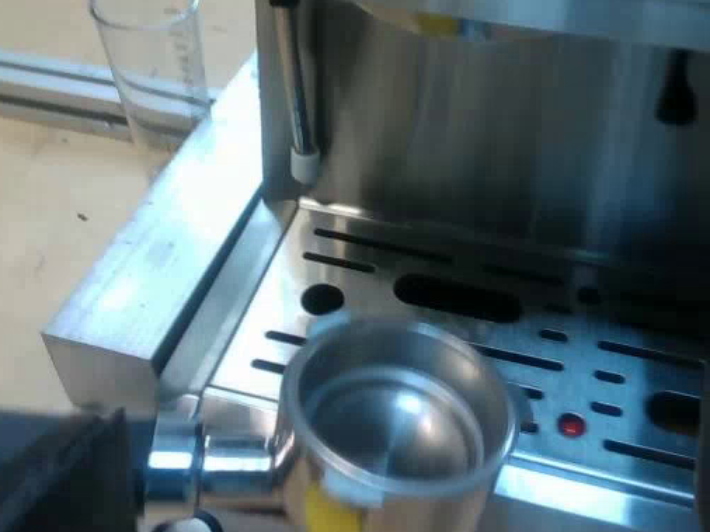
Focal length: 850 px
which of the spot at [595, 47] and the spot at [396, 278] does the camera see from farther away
spot at [396, 278]
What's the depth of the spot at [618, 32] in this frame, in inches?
7.6
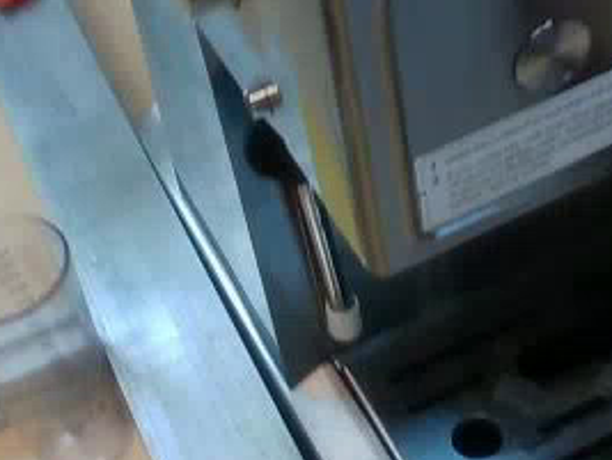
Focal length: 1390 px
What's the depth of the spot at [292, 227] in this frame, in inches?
18.7
